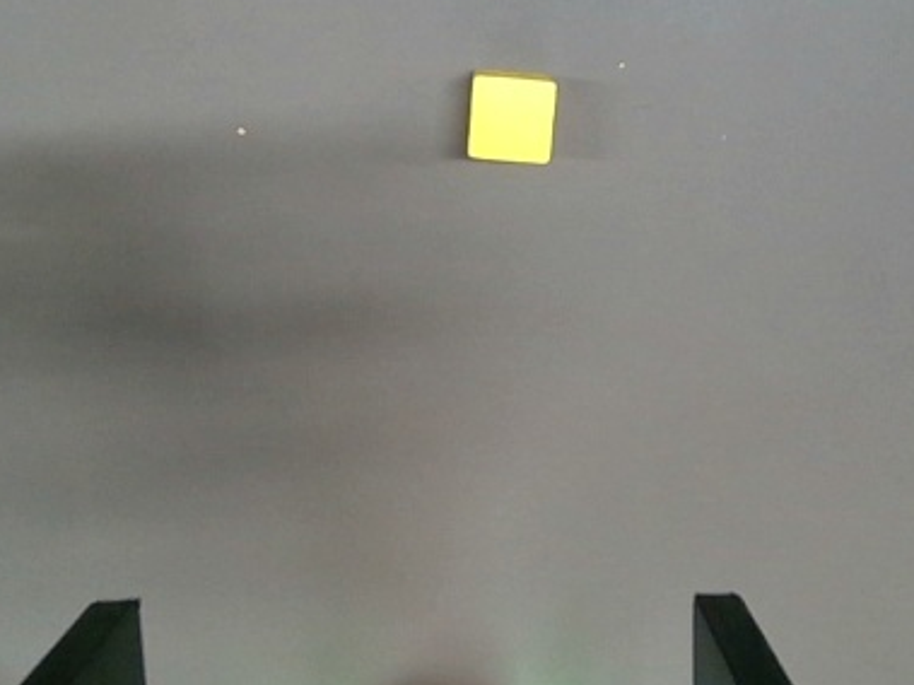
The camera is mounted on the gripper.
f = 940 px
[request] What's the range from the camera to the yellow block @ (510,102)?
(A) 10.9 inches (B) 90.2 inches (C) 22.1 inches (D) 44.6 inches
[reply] C
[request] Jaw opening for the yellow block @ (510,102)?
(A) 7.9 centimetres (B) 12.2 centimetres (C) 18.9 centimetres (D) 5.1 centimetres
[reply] D
